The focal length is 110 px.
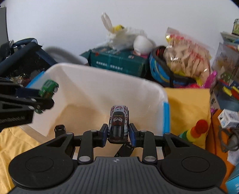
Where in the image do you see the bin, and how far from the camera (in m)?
(104, 83), 0.236 m

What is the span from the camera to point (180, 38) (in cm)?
38.3

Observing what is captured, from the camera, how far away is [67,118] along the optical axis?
0.946ft

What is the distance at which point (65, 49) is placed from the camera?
0.73 meters

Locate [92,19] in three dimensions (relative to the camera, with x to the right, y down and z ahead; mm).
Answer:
(-151, -475, 507)

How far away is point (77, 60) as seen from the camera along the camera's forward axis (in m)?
0.76

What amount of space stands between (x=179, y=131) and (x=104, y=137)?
0.26 meters

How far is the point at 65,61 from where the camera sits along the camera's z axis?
818mm

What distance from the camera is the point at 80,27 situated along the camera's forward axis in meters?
0.57

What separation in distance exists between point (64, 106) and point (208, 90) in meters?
0.45

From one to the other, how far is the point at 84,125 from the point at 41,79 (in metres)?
0.16

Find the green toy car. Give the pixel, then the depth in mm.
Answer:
(48, 89), 155 mm

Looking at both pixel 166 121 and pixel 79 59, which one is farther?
pixel 79 59

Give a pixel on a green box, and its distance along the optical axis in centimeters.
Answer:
[118, 62], 44.1 centimeters

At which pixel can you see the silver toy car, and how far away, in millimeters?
(119, 122), 134 millimeters

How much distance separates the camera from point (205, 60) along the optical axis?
302 mm

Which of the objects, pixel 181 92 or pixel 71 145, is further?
pixel 181 92

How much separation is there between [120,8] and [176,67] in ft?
1.32

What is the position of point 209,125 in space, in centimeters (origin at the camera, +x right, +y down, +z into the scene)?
(29.5, 8.2, 26.9)

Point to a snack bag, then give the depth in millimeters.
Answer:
[186, 58], 327 millimeters

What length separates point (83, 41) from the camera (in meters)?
0.64
